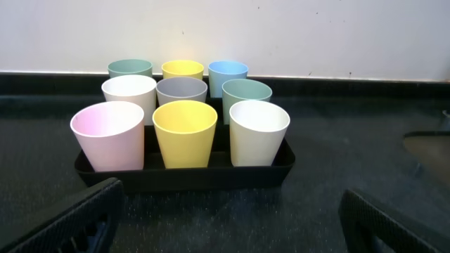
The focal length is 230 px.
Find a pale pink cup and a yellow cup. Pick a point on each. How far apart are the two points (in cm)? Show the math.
Pale pink cup: pixel (107, 125), depth ~ 28.0 cm
Yellow cup: pixel (185, 118), depth ~ 29.8 cm
Offset across the image ~ 9.4 cm
Depth offset = 29.8 - 28.0 = 1.8 cm
Straight-line distance = sqrt(offset across the image**2 + depth offset**2) = sqrt(9.4**2 + 1.8**2) = 9.6 cm
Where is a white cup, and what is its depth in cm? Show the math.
Pixel: (260, 121)
Edge pixels: (259, 101), (260, 165)
Apparent size = sqrt((260 - 259)**2 + (165 - 101)**2) = 64 px
Real size ~ 8.5 cm
Depth = focal length * real size / apparent size = 230 * 8.5 / 64 = 30.5 cm
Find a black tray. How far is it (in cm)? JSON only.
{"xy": [218, 176], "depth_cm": 26.6}
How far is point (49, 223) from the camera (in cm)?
6.3
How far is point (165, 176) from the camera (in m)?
0.26
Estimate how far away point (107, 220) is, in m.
0.09
